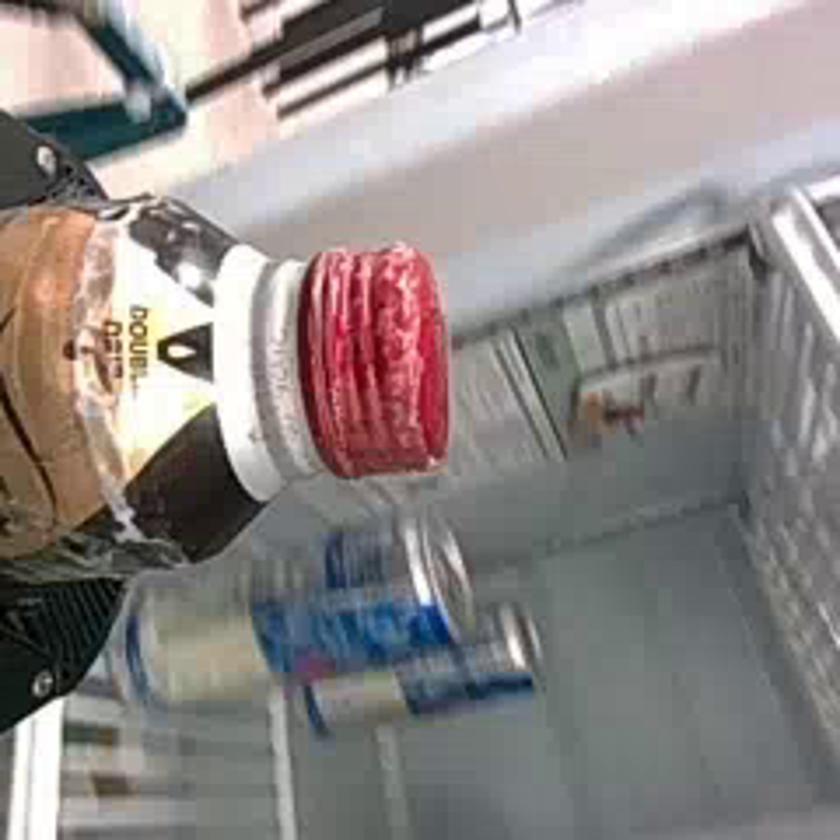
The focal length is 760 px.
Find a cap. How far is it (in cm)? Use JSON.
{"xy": [376, 358], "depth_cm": 11.0}
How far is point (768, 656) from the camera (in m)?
0.490
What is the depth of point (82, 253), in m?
0.113
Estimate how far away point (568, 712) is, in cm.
51.8
